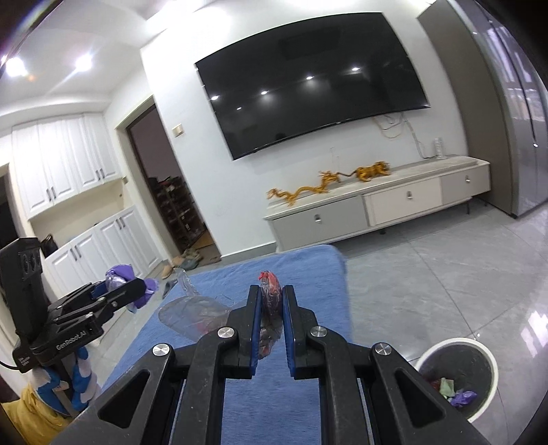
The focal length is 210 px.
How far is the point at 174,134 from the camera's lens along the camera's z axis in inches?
56.81

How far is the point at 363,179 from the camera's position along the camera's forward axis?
1.247 meters

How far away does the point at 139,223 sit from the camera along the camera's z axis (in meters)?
2.240

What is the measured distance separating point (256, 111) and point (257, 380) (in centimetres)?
144.7

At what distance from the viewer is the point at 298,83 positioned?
1105 mm

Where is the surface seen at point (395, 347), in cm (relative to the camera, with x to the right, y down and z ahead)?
(48.1, 42.0, 63.0)

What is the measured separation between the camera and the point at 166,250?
2.456m

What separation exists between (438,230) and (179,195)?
10.943 ft

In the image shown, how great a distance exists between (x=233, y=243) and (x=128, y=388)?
177.6 centimetres

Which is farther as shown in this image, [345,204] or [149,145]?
[149,145]

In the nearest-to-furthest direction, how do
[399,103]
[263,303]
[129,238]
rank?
[263,303] < [399,103] < [129,238]

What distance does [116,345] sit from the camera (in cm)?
126.0

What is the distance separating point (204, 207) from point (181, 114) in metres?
0.826

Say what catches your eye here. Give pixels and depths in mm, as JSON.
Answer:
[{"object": "bin", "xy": [425, 359], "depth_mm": 336}, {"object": "mat", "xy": [308, 404], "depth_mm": 219}]

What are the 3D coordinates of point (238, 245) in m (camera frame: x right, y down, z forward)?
(-0.282, 0.059, 1.800)

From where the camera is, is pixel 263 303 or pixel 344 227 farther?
pixel 344 227

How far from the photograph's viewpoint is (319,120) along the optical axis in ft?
3.979

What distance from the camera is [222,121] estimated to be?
1.286m
